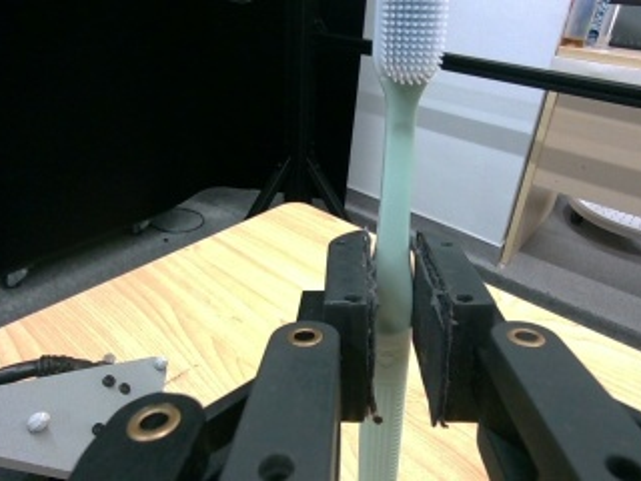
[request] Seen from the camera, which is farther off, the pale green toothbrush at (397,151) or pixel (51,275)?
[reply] The farther one is pixel (51,275).
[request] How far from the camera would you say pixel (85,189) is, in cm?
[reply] 143.4 centimetres from the camera.
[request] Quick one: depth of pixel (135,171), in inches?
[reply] It's roughly 60.3 inches from the lens.
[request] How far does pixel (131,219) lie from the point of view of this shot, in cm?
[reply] Looks like 159.7 centimetres.
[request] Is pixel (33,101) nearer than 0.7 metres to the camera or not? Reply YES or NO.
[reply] NO.
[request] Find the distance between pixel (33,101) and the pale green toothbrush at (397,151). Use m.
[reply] Straight line: 1.425 metres.
